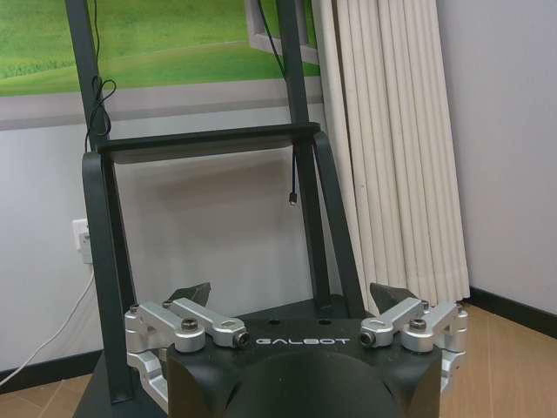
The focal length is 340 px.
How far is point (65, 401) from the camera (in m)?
0.828
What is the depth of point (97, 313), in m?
0.943
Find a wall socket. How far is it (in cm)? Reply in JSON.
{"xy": [80, 225], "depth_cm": 91.8}
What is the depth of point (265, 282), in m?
1.059
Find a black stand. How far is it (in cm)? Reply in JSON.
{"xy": [113, 394], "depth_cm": 65.1}
